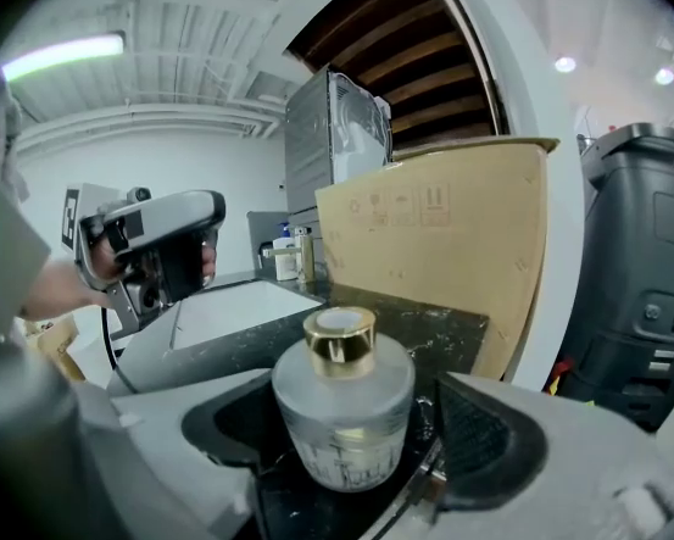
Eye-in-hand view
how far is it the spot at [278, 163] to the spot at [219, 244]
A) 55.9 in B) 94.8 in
A) 55.9 in
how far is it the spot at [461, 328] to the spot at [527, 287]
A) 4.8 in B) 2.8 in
A) 4.8 in
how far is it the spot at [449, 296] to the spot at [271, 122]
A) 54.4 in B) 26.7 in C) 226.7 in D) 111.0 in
D) 111.0 in
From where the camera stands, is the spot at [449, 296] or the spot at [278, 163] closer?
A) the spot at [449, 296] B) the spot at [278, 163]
A) the spot at [449, 296]
